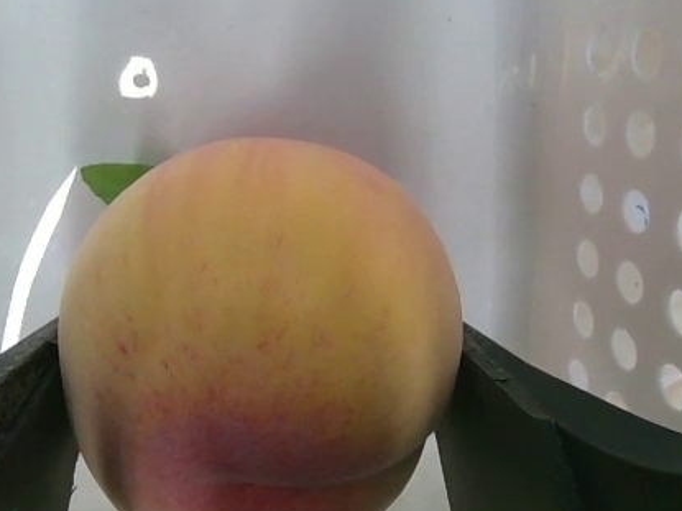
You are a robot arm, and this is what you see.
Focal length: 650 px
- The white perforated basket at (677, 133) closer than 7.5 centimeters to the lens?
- No
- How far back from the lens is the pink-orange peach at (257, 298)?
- Approx. 9.3 centimeters
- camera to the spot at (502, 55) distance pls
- Approx. 15.2 centimeters
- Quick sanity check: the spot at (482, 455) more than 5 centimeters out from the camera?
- Yes
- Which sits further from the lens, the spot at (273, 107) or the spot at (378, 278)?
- The spot at (273, 107)
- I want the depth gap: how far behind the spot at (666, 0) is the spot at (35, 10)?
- Approx. 2.0 centimeters
